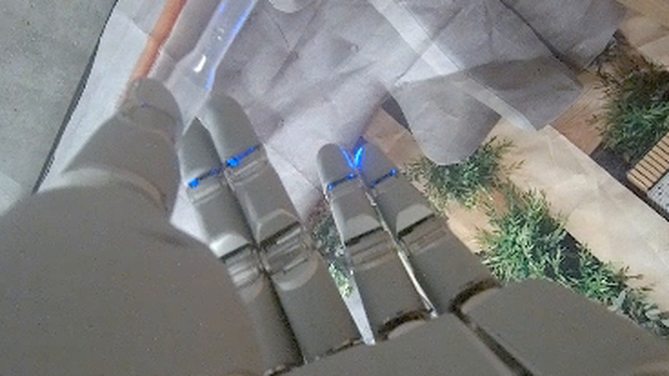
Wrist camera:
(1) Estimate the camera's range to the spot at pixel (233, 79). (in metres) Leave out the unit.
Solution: 0.71
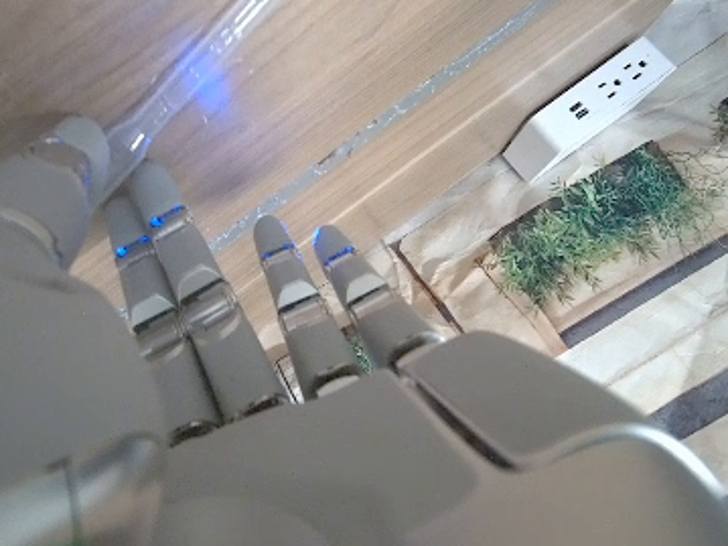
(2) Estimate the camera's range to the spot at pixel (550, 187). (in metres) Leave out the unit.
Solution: 0.56
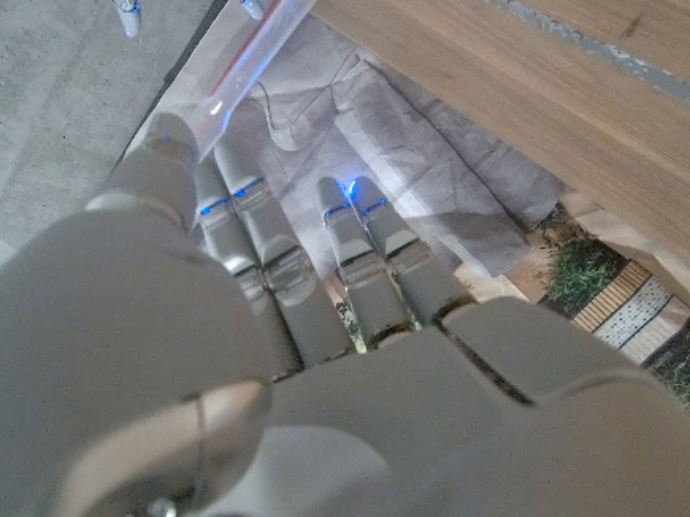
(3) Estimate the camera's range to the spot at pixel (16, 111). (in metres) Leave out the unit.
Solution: 0.64
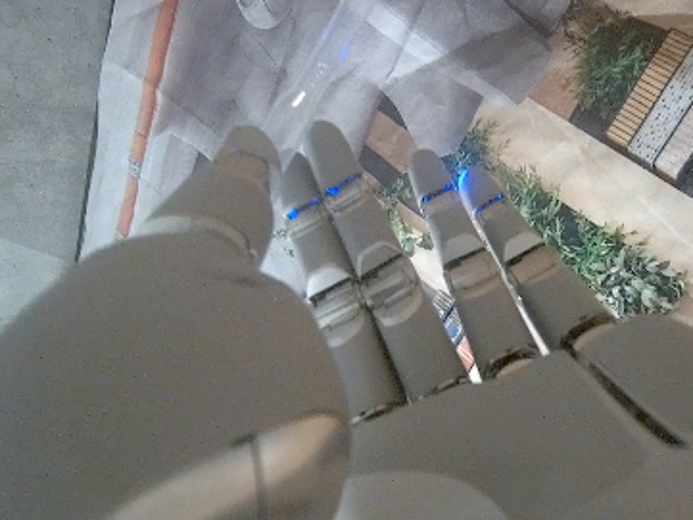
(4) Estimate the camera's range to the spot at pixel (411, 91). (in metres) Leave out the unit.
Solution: 0.61
